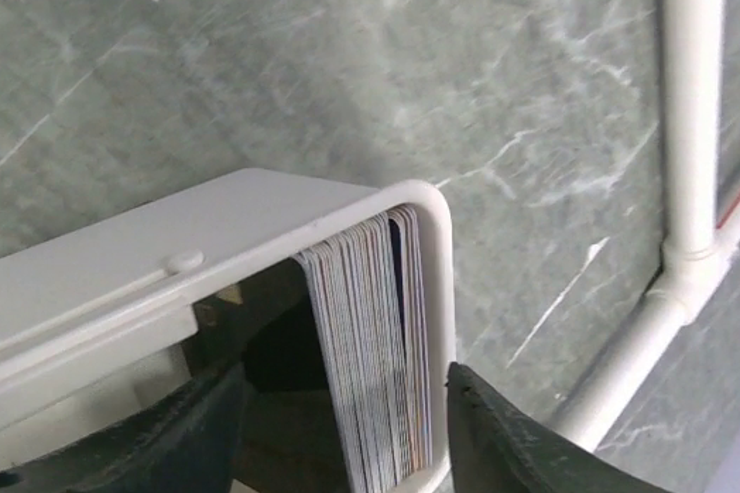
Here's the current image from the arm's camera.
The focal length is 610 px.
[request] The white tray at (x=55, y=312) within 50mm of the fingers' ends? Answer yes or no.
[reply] No
